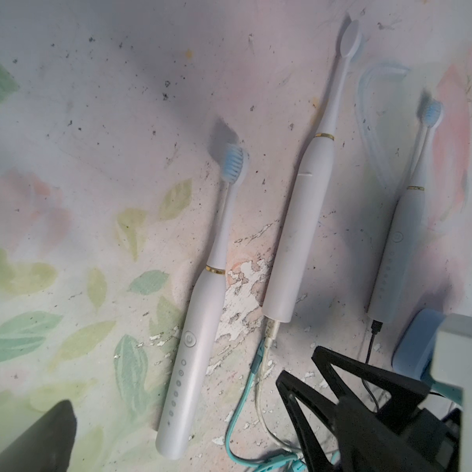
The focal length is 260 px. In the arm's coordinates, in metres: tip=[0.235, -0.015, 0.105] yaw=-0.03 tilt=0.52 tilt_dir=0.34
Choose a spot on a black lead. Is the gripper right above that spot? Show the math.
Black lead: pixel (372, 347)
Spot straight below the gripper: (136, 296)
Gap right in the picture ≈ 0.287 m
Gap up in the picture ≈ -0.127 m
Picture right, in the arm's axes = (cos(yaw), sin(yaw)) = (cos(-0.03), sin(-0.03)) = (1.000, -0.030)
Picture up, in the arm's axes = (-sin(yaw), cos(yaw)) = (0.030, 1.000)
Move = gap right × picture right + gap up × picture up = 0.287 × (1.000, -0.030) + (-0.127) × (0.030, 1.000) = (0.283, -0.136) m
Target = tip + move = (0.235, -0.015) + (0.283, -0.136) = (0.518, -0.151) m
Length of the move = √(0.283² + (-0.136)²) = 0.314 m
Lined up (within 0.02 m)? 0.314 ≥ 0.02, so no
